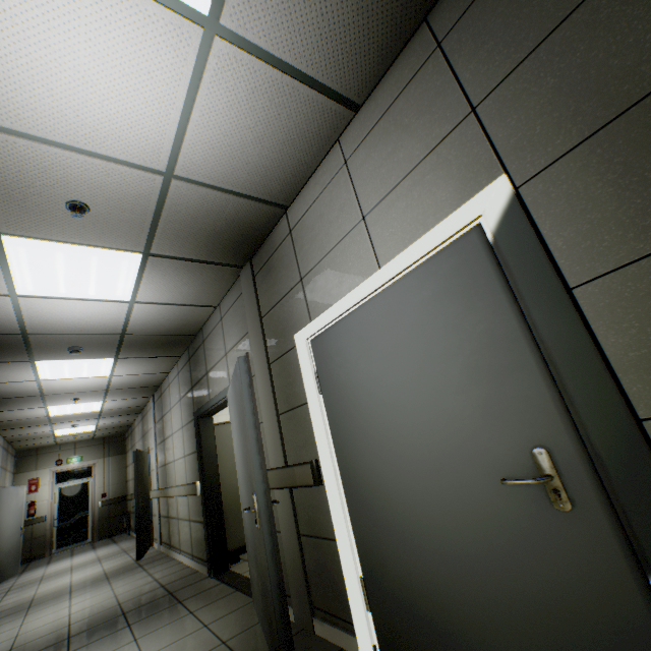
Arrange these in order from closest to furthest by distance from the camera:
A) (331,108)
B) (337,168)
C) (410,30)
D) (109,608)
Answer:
(410,30), (331,108), (337,168), (109,608)

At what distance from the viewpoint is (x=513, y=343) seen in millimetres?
1382

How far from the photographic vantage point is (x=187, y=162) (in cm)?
226

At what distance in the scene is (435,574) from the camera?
1.65 metres

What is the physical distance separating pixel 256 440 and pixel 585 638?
6.08 feet

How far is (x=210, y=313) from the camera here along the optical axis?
14.8 ft

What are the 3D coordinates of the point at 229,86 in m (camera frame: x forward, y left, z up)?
(1.87, 0.55, 1.37)

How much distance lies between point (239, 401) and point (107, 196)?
5.95 ft

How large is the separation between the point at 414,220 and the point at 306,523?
94.3 inches

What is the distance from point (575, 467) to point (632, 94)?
1.32 m

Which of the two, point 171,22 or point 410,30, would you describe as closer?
point 171,22

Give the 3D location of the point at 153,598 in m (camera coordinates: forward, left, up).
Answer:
(4.04, 2.14, -3.39)

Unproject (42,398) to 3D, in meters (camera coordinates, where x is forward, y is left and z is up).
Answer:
(6.27, 5.46, -1.40)

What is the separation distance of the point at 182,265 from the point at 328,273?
176 cm

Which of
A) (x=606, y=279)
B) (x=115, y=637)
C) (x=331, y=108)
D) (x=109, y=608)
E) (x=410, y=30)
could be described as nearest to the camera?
(x=606, y=279)

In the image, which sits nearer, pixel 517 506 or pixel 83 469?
pixel 517 506

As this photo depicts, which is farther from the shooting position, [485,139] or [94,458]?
[94,458]

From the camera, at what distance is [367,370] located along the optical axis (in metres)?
2.07

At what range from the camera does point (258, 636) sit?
2592mm

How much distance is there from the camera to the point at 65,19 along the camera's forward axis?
1458 millimetres

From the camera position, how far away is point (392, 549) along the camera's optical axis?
1.88 meters

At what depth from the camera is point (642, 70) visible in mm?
1088

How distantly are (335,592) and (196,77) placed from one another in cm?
339
